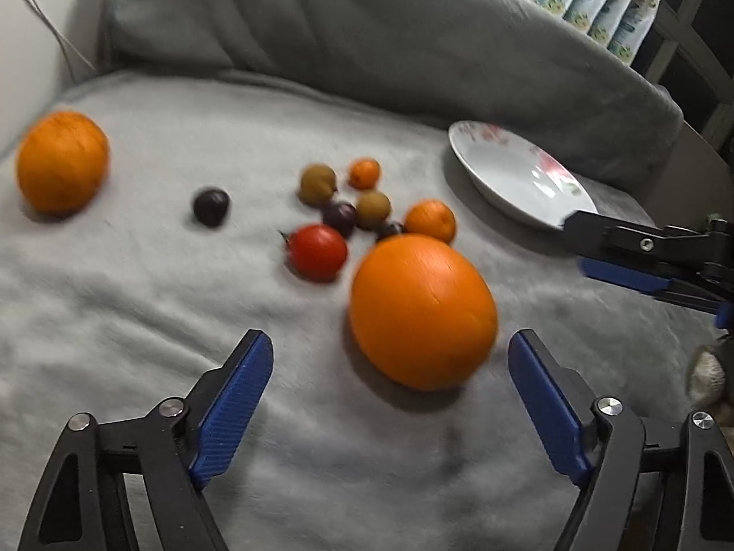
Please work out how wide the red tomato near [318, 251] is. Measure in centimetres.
3.3 centimetres

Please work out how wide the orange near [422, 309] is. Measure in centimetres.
7.0 centimetres

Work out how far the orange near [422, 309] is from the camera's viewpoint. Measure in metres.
0.140 metres

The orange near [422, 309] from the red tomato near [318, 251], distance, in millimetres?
71 millimetres

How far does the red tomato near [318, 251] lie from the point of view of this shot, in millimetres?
185 millimetres

